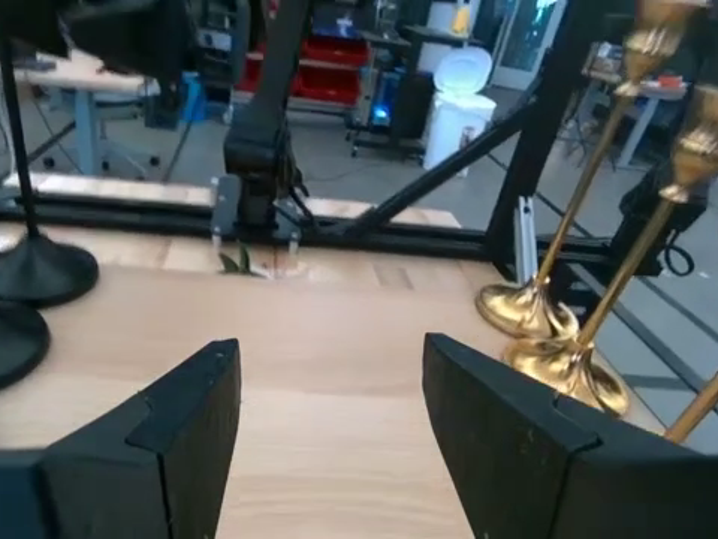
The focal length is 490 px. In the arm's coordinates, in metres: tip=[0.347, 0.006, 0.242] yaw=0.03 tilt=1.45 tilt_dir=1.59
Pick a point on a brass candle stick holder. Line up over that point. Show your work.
Brass candle stick holder: pixel (518, 309)
Where the gripper would land: below the image
Offset right in the image ≈ 0.151 m
Offset up in the image ≈ 0.185 m
Image right, in the arm's axes = (cos(yaw), sin(yaw)) = (cos(0.03), sin(0.03)) = (1.000, 0.030)
Image up, in the arm's axes = (-sin(yaw), cos(yaw)) = (-0.030, 1.000)
Move = offset right × image right + offset up × image up = 0.151 × (1.000, 0.030) + 0.185 × (-0.030, 1.000) = (0.145, 0.190) m
Goal = tip + move = (0.347, 0.006) + (0.145, 0.190) = (0.492, 0.196) m
Length of the move = √(0.145² + 0.190²) = 0.239 m
Lined up before the move (within 0.02 m)? 0.239 ≥ 0.02, so no
